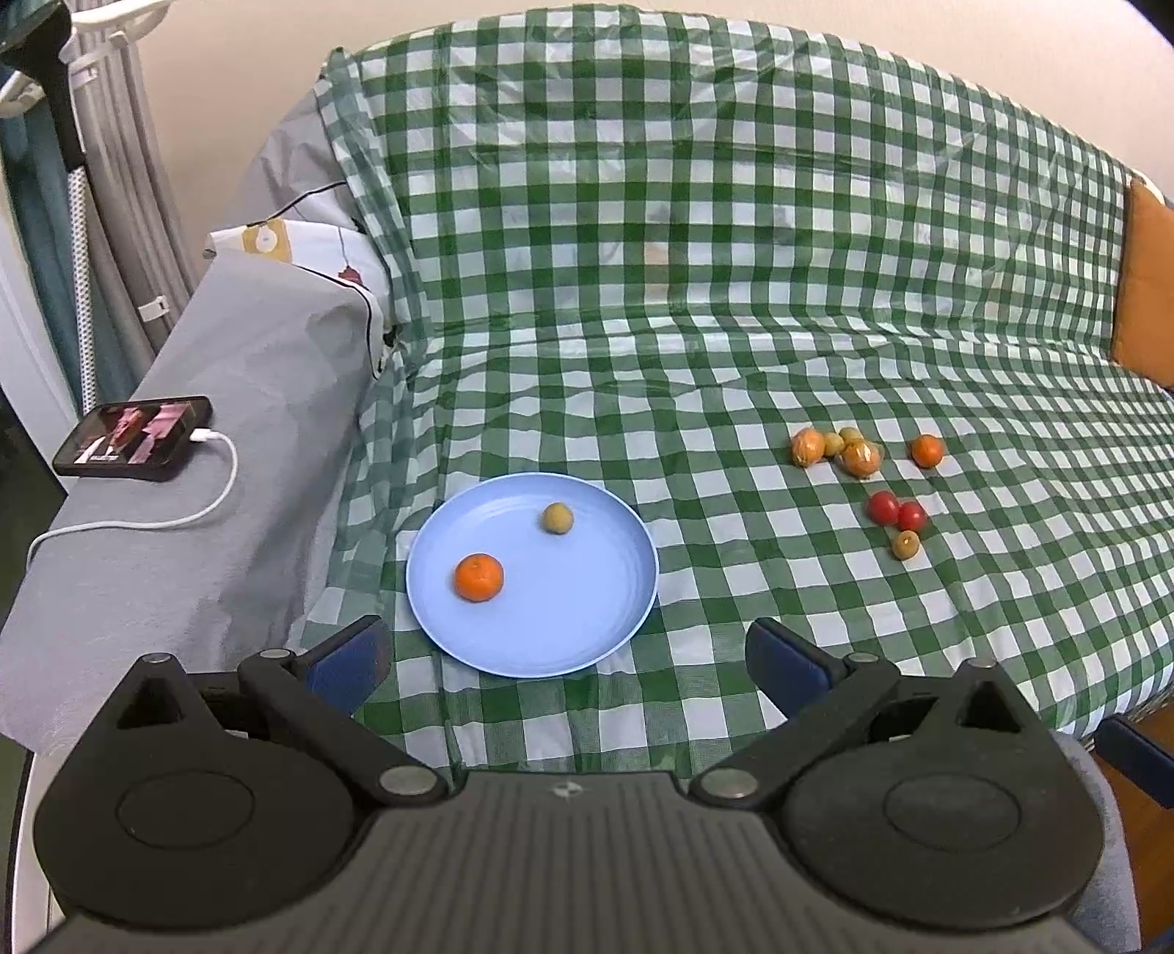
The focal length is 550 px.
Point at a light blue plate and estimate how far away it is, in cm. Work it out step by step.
Location: (577, 594)
Edges: (406, 575), (657, 575)
Size in pixels = 657 − 406 = 251 px
Real size ≈ 19.3 cm
Depth = focal length × real size ÷ size in pixels = 550 × 19.3 ÷ 251 = 42.3 cm
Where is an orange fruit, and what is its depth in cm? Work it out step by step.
Location: (478, 577)
Edges: (453, 577), (502, 577)
Size in pixels = 502 − 453 = 49 px
Real size ≈ 3.8 cm
Depth = focal length × real size ÷ size in pixels = 550 × 3.8 ÷ 49 = 42.7 cm
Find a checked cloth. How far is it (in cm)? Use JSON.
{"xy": [662, 243], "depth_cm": 65.1}
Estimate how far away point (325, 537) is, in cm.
44.4
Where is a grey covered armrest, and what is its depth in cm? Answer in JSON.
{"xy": [271, 339], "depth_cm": 42.1}
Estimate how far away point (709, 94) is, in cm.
53.3
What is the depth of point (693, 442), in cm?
54.0
